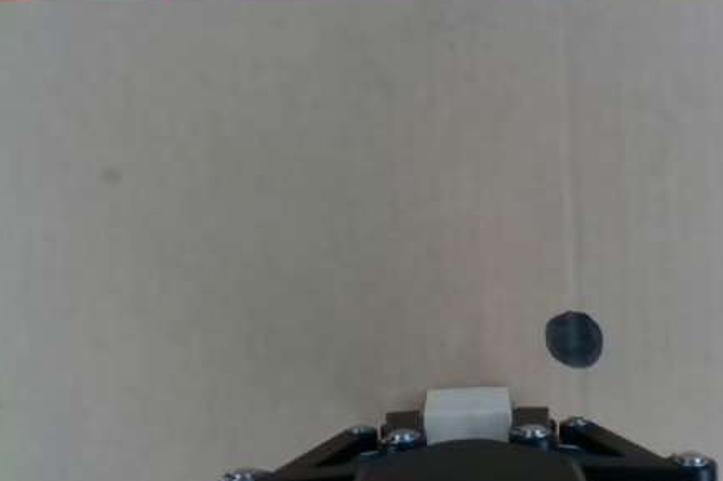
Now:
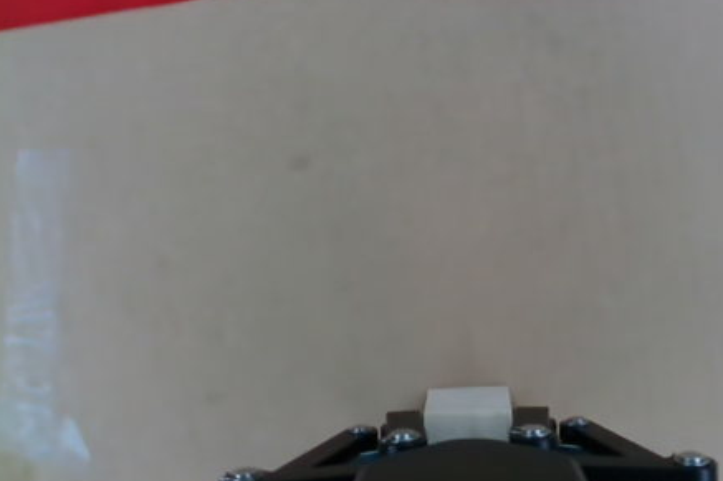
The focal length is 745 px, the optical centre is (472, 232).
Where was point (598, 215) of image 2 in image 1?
[409, 264]
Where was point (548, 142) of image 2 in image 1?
[368, 186]
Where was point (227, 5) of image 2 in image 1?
[62, 7]
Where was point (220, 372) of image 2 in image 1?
[11, 372]
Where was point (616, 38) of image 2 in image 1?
[448, 92]
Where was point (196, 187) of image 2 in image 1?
[8, 184]
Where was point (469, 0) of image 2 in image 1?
[306, 34]
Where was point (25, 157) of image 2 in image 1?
out of view
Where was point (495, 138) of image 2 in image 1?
[316, 174]
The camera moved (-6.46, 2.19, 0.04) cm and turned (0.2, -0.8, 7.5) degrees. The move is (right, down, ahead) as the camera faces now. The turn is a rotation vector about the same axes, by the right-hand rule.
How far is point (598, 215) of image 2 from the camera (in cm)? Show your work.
In image 1: (409, 264)
Lens distortion: small
Without the rotation = (409, 264) rotated by (-0.2, 0.8, -7.5) degrees = (424, 274)
Parallax in x = 424 - 598 = -174 px
Pixels from centre = 424 - 472 = -48 px
Depth = (focal length * move right - pixels from centre * move ahead) / parallax = (745 * (-6.46) - (-48) * 0.04) / (-174) = (-4812.7 - (-1.92)) / (-174) = -4810.78 / (-174) = 27.6 cm
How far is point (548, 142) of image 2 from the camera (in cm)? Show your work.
In image 1: (368, 186)
Lens distortion: small
Without the rotation = (368, 186) rotated by (-0.2, 0.8, -7.5) degrees = (374, 202)
Parallax in x = 374 - 548 = -174 px
Pixels from centre = 374 - 472 = -98 px
Depth = (focal length * move right - pixels from centre * move ahead) / parallax = (745 * (-6.46) - (-98) * 0.04) / (-174) = (-4812.7 - (-3.92)) / (-174) = -4808.78 / (-174) = 27.6 cm
